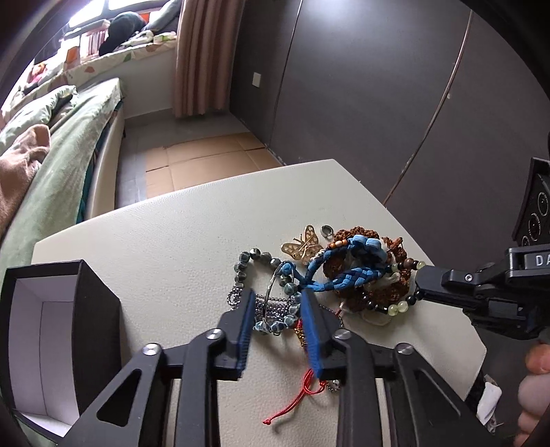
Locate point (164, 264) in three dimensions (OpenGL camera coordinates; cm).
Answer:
(-9.3, -2.1, -15.7)

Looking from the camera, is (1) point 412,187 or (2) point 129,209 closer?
(2) point 129,209

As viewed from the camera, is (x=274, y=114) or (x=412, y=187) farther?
(x=274, y=114)

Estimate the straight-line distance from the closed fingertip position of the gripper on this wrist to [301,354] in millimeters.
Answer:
51

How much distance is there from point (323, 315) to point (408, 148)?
590 mm

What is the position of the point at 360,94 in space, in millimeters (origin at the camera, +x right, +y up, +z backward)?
(270, 470, -528)

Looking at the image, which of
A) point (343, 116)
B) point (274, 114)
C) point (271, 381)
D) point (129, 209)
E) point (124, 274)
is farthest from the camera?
point (274, 114)

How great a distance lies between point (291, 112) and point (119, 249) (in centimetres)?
94.1

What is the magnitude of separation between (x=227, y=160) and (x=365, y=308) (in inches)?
40.39

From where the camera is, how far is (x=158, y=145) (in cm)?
102.4

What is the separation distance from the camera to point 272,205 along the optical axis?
218mm

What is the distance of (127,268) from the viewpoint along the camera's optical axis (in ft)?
0.479

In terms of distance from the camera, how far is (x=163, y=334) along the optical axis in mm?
124

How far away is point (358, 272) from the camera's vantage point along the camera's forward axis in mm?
154

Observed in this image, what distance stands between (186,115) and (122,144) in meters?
0.532

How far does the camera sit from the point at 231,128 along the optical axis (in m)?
1.249

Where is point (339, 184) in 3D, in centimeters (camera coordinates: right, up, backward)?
(8.2, 7.2, -26.3)

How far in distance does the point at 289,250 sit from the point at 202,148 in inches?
43.39

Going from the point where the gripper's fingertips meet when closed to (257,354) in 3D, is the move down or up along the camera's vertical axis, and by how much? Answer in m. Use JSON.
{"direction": "down", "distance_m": 0.044}

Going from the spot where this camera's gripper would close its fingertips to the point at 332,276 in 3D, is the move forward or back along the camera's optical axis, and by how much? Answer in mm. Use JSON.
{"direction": "forward", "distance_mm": 36}

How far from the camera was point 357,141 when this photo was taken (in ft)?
2.030

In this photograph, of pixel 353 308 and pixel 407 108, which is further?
pixel 407 108

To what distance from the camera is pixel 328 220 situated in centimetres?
21.9

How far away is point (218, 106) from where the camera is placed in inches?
51.10

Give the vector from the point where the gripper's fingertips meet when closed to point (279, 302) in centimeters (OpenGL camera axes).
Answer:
(0.2, -1.1, -1.8)

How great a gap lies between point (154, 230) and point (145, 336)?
0.098 metres

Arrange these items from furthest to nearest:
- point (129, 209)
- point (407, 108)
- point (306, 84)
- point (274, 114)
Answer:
point (274, 114), point (306, 84), point (407, 108), point (129, 209)
